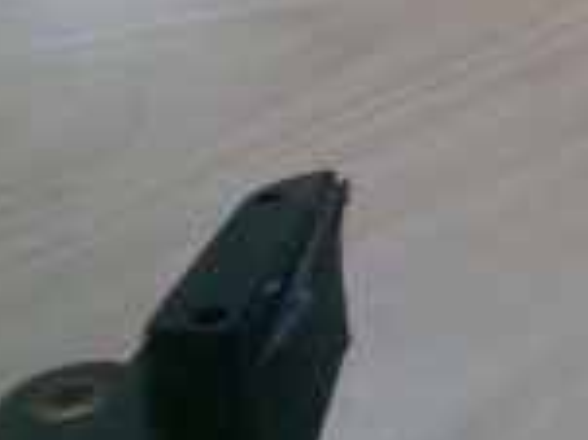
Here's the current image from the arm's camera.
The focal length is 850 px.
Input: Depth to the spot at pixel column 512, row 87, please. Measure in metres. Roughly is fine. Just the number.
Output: 0.22
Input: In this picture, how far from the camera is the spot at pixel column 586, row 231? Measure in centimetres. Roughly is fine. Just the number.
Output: 19
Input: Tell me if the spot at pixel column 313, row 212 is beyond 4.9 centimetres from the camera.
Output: yes
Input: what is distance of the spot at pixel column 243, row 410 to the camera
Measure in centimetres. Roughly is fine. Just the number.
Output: 7
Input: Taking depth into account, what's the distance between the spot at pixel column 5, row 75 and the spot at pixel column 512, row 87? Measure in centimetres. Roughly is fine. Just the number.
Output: 12
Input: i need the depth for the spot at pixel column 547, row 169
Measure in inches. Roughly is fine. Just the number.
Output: 8
